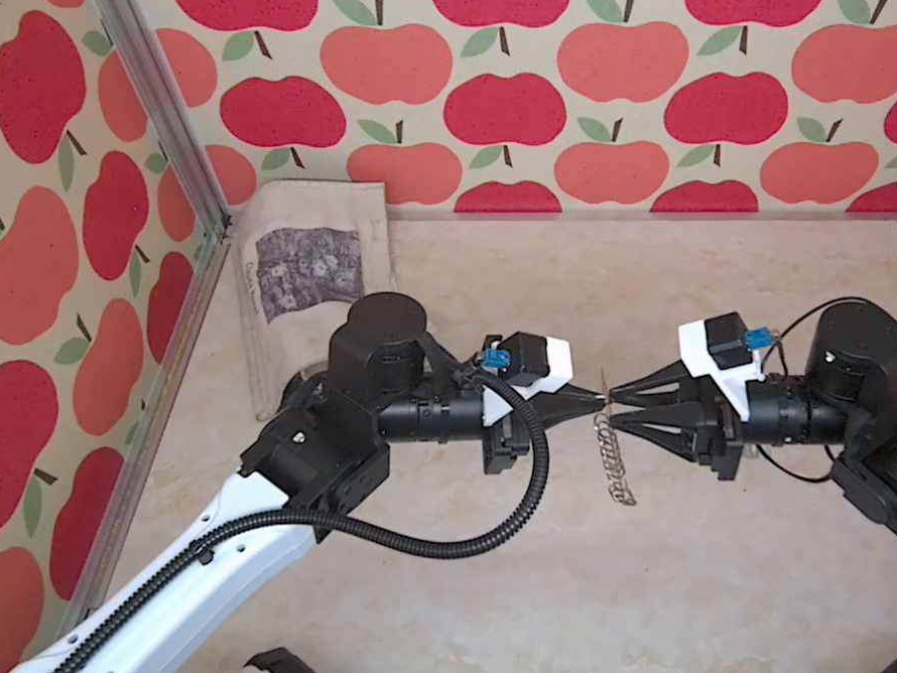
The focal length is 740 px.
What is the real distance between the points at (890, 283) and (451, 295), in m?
0.684
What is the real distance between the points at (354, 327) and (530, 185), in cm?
75.5
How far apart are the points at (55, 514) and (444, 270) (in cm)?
60.0
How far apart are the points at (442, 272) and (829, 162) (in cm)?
65.3
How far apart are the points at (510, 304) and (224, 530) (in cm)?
68.7
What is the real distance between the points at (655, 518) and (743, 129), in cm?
61.3
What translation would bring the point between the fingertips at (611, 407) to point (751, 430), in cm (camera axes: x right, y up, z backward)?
10.7, -1.2, 3.7
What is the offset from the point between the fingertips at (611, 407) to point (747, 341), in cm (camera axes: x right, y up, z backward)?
8.8, 6.3, 9.1
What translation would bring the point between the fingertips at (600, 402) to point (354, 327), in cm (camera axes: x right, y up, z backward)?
-18.4, 7.0, 10.9
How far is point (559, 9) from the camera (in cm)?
101.4
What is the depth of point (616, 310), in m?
1.120
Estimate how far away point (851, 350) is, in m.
0.523
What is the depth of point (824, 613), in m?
0.836
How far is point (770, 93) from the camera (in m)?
1.110
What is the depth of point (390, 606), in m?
0.845
